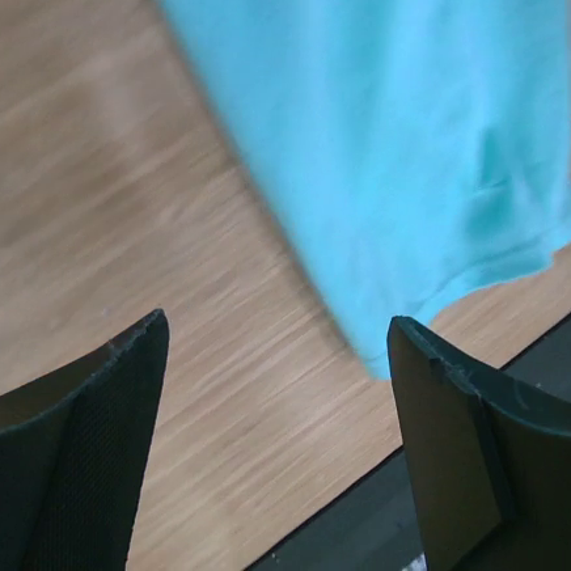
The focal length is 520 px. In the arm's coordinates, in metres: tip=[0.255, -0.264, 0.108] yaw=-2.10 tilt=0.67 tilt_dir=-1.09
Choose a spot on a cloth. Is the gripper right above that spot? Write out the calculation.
Cloth: pixel (389, 80)
Going straight down, the gripper lands at: (204, 241)
Error right in the picture: about 0.082 m
Error up in the picture: about 0.069 m
Picture right, in the arm's axes = (cos(yaw), sin(yaw)) = (cos(-2.10), sin(-2.10)) = (-0.505, -0.863)
Picture up, in the arm's axes = (-sin(yaw), cos(yaw)) = (0.863, -0.505)
Move = error right * picture right + error up * picture up = 0.082 * (-0.505, -0.863) + 0.069 * (0.863, -0.505) = (0.018, -0.106) m
Goal = tip + move = (0.255, -0.264) + (0.018, -0.106) = (0.273, -0.370) m
Length of the move = sqrt(0.018^2 + (-0.106)^2) = 0.108 m
Lined up (within 0.02 m)? 0.108 >= 0.02, so no
